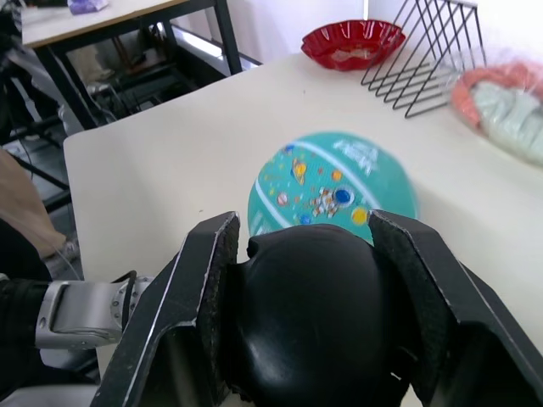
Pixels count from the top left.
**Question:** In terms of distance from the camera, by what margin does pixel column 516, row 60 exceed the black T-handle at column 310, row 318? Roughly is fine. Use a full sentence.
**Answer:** Relative to the camera, pixel column 516, row 60 is deeper than the black T-handle at column 310, row 318 by 45 cm.

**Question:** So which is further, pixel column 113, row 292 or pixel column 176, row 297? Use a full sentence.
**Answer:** Ranking pixel column 113, row 292 and pixel column 176, row 297 by depth, the farther comes out as pixel column 113, row 292.

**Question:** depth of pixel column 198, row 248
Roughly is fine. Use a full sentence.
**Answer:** The distance between the lens and pixel column 198, row 248 is 7 cm.

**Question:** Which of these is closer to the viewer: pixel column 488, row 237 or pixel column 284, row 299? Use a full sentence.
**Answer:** For pixel column 488, row 237 versus pixel column 284, row 299, closer to the camera is pixel column 284, row 299.

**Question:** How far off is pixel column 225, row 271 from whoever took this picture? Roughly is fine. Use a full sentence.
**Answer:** Pixel column 225, row 271 lies at roughly 8 cm from the camera.

